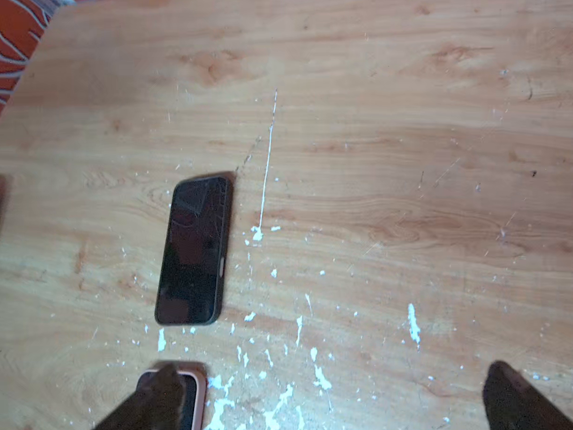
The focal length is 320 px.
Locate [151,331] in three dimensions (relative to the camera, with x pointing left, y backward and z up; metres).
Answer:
(0.138, -0.368, -0.114)

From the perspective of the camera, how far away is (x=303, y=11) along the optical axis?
41.7cm

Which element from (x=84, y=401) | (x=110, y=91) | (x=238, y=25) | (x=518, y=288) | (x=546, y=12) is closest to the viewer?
(x=518, y=288)

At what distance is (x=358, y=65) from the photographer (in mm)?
356

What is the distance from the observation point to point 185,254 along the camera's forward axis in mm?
364

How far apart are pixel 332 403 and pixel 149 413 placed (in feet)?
0.712

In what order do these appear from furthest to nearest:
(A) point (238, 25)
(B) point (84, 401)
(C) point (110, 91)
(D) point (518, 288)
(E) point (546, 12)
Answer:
(C) point (110, 91), (A) point (238, 25), (B) point (84, 401), (E) point (546, 12), (D) point (518, 288)

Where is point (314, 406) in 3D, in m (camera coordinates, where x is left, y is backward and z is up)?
(-0.026, -0.272, -0.150)

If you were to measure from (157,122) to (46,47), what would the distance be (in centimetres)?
37.0

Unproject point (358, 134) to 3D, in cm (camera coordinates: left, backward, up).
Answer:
(-7.9, -33.0, 8.1)

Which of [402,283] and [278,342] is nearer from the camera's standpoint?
[402,283]

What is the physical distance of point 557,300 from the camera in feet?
0.705

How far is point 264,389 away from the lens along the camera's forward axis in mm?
296

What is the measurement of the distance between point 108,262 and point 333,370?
0.988 feet

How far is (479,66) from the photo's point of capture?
0.960 feet

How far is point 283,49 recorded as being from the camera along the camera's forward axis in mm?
412

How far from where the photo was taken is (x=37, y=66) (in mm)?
646

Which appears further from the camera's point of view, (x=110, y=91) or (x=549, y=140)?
(x=110, y=91)

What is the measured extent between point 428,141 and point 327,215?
0.122 meters

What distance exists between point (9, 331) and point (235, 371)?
325 millimetres

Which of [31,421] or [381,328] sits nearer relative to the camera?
[381,328]

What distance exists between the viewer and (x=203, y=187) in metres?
0.383

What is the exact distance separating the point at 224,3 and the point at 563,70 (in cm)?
45.7
